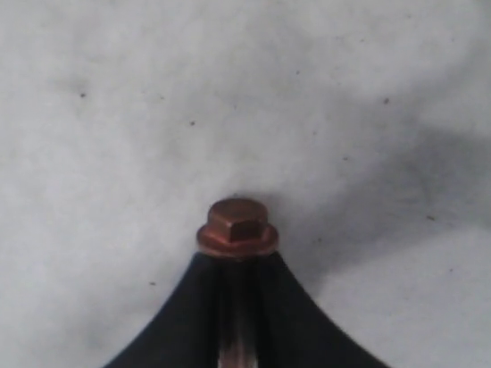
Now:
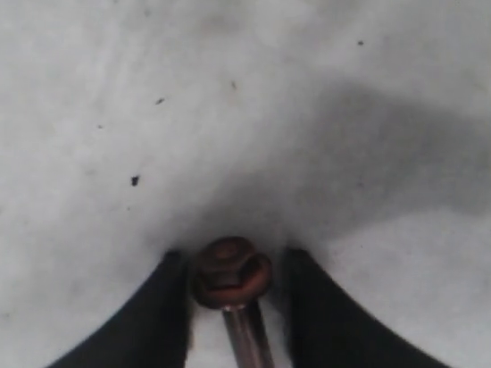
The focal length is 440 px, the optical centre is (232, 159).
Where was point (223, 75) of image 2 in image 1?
out of view
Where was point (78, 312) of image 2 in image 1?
[93, 18]
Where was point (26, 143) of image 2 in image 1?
out of view
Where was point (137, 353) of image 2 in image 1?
on the gripper
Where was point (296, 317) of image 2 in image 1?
on the gripper
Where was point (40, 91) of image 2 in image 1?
out of view
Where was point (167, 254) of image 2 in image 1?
on the gripper
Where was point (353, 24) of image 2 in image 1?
out of view
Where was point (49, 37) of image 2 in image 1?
out of view
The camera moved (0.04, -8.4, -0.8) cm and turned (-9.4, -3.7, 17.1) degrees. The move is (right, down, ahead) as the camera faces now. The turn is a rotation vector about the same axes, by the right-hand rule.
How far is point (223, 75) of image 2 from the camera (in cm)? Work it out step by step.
In image 1: out of view, so can't triangulate
Depth by eye ≈ 10.0 cm
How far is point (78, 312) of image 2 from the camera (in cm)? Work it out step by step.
In image 1: (93, 18)
Lens distortion: small
Without the rotation = (93, 18) rotated by (9.4, 3.7, -17.1) degrees = (69, -15)
Parallax in y = -15 − 312 = -327 px
Pixels from centre = -15 − 159 = -174 px
Depth = (focal length × move down − pixels from centre × move ahead) ÷ parallax = (440 × (-8.4) − (-174) × (-0.8)) ÷ (-327) = (-3696 − 139.2) ÷ (-327) = -3835.2 ÷ (-327) = 11.7 cm
